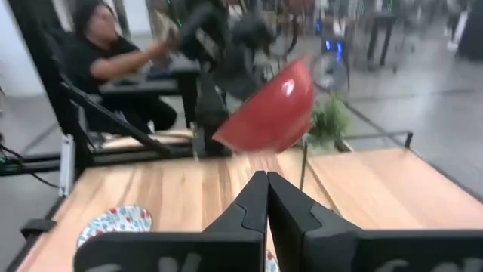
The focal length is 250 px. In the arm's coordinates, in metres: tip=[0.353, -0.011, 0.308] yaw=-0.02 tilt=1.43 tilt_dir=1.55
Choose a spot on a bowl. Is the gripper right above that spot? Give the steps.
Bowl: pixel (266, 127)
Going straight down, the gripper lands: below the picture
Offset right in the picture ≈ 0.009 m
Offset up in the picture ≈ 0.096 m
Picture right, in the arm's axes = (cos(yaw), sin(yaw)) = (cos(-0.02), sin(-0.02)) = (1.000, -0.020)
Picture up, in the arm's axes = (-sin(yaw), cos(yaw)) = (0.020, 1.000)
Move = offset right × picture right + offset up × picture up = 0.009 × (1.000, -0.020) + 0.096 × (0.020, 1.000) = (0.011, 0.096) m
Goal = tip + move = (0.353, -0.011) + (0.011, 0.096) = (0.364, 0.085) m
Distance to move = √(0.011² + 0.096²) = 0.097 m
Lined up (within 0.02 m)? 0.097 ≥ 0.02, so no
